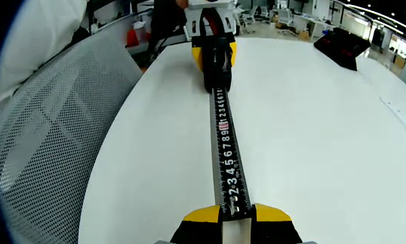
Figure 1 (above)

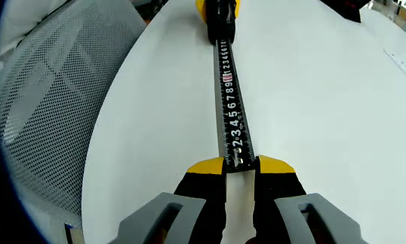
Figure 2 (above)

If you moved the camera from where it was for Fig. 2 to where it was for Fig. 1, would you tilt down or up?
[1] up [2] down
1

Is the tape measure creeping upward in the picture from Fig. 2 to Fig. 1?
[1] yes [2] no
2

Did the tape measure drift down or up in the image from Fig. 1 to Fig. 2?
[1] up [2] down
1

